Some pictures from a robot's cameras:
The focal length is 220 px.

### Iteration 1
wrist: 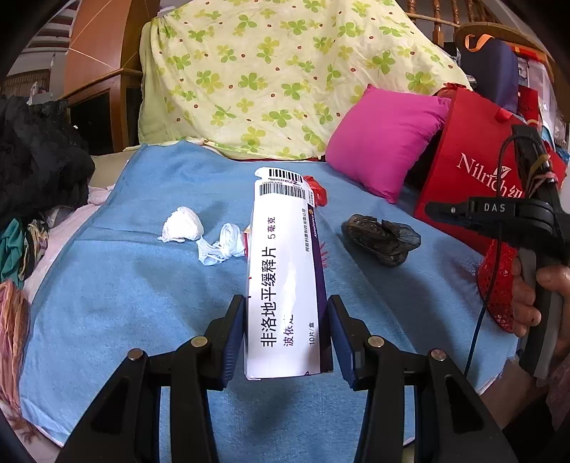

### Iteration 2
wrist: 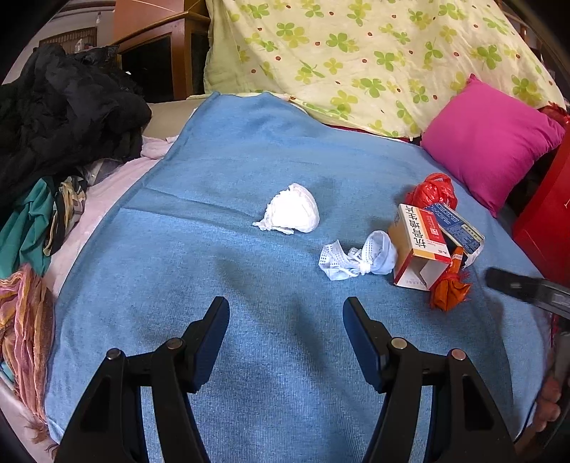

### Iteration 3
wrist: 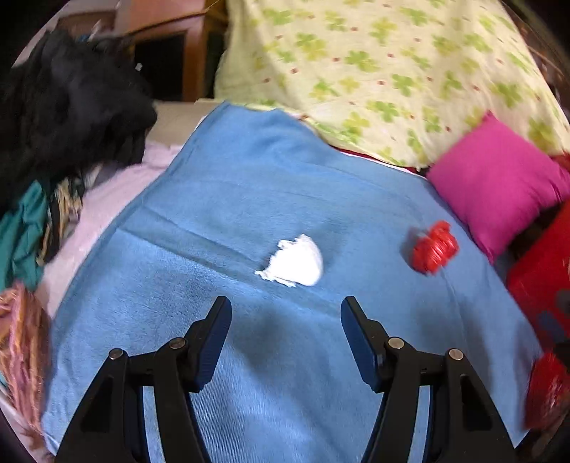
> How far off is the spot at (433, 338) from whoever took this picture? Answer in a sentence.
The camera sees the spot at (433, 338) at a depth of 20.2 centimeters.
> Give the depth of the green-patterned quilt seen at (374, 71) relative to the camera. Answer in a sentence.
From the lens, the green-patterned quilt seen at (374, 71) is about 59.7 centimeters away.
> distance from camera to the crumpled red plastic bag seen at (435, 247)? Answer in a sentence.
From where the picture was taken, the crumpled red plastic bag seen at (435, 247) is about 25.3 centimeters away.
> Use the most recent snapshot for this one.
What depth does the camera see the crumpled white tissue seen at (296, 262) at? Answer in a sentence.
In camera coordinates, the crumpled white tissue seen at (296, 262) has a depth of 22.2 centimeters.
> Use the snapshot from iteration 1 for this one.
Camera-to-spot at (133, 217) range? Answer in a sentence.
The camera sees the spot at (133, 217) at a depth of 37.0 centimeters.
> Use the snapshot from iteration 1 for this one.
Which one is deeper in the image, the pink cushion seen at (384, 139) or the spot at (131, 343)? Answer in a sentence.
Of the spot at (131, 343) and the pink cushion seen at (384, 139), the one sitting further away is the pink cushion seen at (384, 139).
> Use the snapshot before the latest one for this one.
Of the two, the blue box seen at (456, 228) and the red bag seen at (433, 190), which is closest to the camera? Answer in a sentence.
Measured from the camera, the closer of the blue box seen at (456, 228) and the red bag seen at (433, 190) is the blue box.
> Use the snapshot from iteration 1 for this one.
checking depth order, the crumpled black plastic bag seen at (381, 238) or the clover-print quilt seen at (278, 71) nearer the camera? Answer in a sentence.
Out of the crumpled black plastic bag seen at (381, 238) and the clover-print quilt seen at (278, 71), closest to the camera is the crumpled black plastic bag.
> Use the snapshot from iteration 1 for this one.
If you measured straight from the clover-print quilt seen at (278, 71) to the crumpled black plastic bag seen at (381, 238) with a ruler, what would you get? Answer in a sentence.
Taking depth into account, the clover-print quilt seen at (278, 71) and the crumpled black plastic bag seen at (381, 238) are 94.9 centimeters apart.
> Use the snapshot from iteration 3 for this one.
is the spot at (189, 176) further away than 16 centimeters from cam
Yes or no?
Yes
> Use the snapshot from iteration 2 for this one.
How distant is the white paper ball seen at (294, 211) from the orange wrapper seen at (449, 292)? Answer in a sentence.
The vector from the orange wrapper seen at (449, 292) to the white paper ball seen at (294, 211) has a length of 18.6 centimeters.
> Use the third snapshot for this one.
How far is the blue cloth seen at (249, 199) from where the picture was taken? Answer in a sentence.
From the lens, the blue cloth seen at (249, 199) is about 33.7 centimeters away.
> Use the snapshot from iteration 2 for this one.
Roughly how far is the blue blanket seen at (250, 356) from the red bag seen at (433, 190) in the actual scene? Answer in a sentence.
The Euclidean distance from the blue blanket seen at (250, 356) to the red bag seen at (433, 190) measures 29.8 centimeters.
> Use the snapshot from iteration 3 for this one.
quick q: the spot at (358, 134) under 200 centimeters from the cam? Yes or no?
Yes
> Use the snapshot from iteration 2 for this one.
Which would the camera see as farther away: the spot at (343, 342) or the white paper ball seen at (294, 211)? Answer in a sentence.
Of the spot at (343, 342) and the white paper ball seen at (294, 211), the camera is farther from the white paper ball seen at (294, 211).
